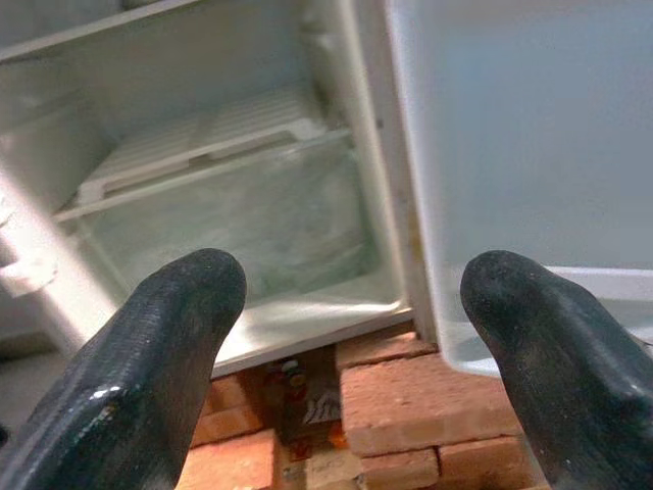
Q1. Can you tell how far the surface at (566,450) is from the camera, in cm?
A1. 6.7

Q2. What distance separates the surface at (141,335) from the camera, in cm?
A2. 6.3

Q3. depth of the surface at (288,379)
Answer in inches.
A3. 31.2

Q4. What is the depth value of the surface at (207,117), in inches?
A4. 24.6

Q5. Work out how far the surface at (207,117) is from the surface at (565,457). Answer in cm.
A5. 64.2

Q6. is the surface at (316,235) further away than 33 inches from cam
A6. no

